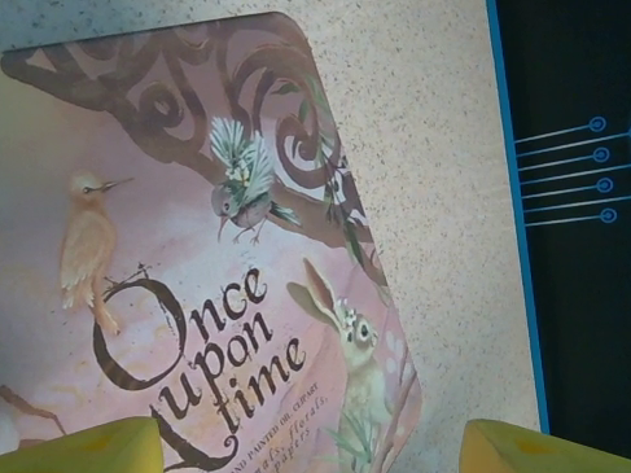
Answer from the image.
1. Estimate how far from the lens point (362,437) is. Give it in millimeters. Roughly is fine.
About 189 millimetres.
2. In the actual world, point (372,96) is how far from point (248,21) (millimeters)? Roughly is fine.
Around 234 millimetres.
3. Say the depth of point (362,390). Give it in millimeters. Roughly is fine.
Approximately 192 millimetres.
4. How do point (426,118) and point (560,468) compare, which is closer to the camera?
The closer one is point (560,468).
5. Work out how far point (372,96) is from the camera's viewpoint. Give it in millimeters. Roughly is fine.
Its depth is about 388 millimetres.
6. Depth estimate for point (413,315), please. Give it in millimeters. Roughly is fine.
It's about 403 millimetres away.
